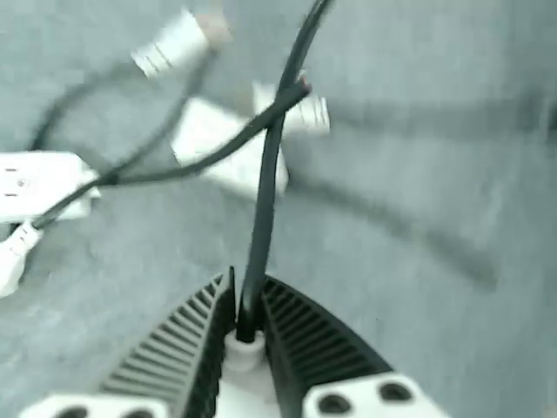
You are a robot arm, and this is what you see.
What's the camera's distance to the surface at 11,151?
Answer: 209 mm
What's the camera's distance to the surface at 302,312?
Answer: 106 mm
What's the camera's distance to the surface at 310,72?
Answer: 227 mm
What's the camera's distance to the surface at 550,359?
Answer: 212 mm
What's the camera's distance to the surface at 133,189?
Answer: 210 mm
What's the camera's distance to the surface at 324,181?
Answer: 218 mm
